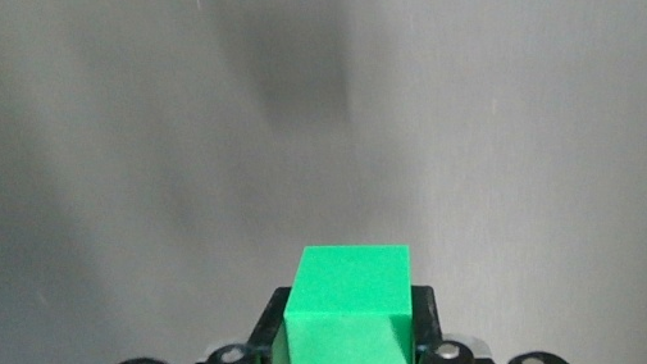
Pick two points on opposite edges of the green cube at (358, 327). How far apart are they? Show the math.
Actual size: about 3.5 cm
Edge pixels: (285, 327), (411, 327)
Apparent size = 411 - 285 = 126 px
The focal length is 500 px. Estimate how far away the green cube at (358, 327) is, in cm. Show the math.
Depth = focal length * actual size / apparent size = 500 * 3.5 / 126 = 13.9 cm
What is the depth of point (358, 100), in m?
0.222
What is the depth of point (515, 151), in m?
0.234
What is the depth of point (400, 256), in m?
0.160
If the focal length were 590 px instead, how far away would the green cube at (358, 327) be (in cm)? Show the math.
Depth = focal length * actual size / apparent size = 590 * 3.5 / 126 = 16.4 cm
